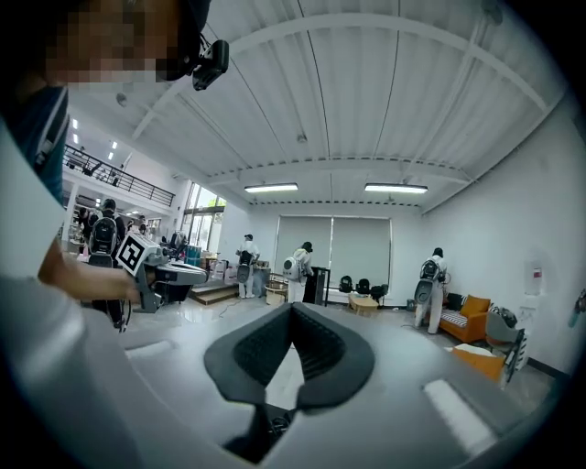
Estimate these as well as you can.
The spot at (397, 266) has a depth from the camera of 140.8 in.
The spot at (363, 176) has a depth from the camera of 104.4 in.
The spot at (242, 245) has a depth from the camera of 142.6 in.
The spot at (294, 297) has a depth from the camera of 110.9 in.
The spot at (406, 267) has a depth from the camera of 136.9 in.
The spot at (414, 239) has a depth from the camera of 138.4 in.
